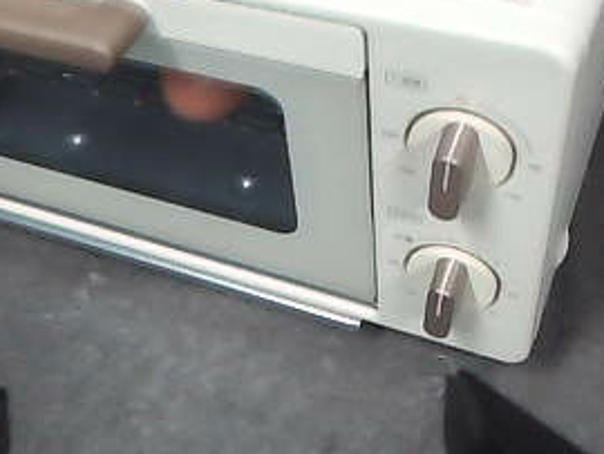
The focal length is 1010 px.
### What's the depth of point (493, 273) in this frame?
38.6 cm.

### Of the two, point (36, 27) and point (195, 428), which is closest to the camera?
Point (36, 27).

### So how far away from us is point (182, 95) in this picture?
40.8 cm.

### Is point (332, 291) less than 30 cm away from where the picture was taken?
No.

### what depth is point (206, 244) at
45.4 cm.

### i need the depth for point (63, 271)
50.6 cm.

